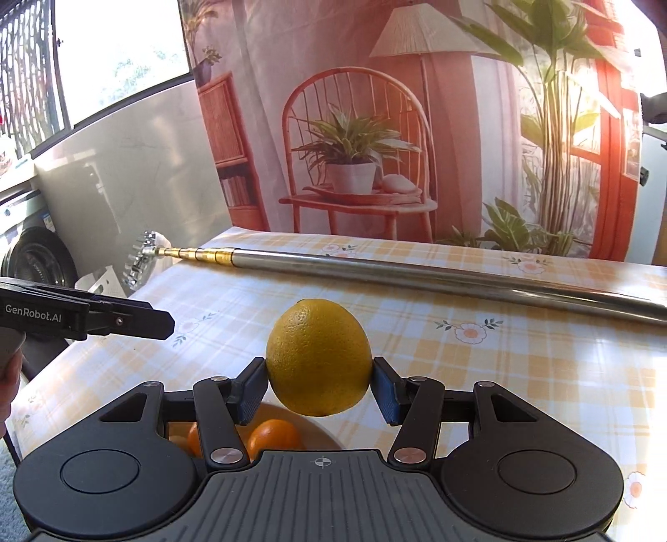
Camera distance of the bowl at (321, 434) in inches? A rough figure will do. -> 7 inches
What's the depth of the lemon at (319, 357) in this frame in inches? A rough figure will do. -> 5 inches
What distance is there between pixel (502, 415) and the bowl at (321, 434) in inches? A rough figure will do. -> 5 inches
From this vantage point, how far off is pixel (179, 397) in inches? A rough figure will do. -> 3 inches
